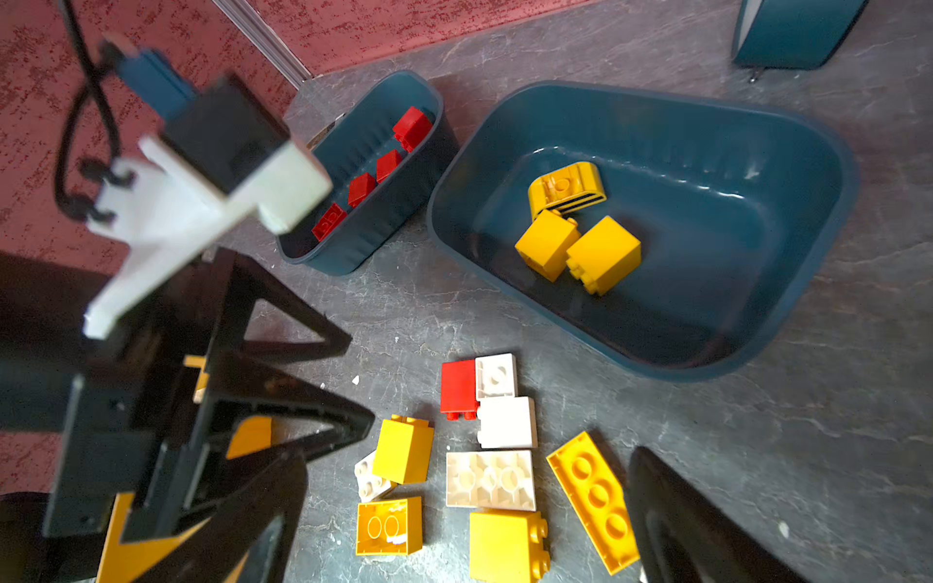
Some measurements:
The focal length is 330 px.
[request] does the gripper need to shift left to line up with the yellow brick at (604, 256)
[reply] no
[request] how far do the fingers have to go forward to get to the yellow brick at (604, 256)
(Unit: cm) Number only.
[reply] 15.1
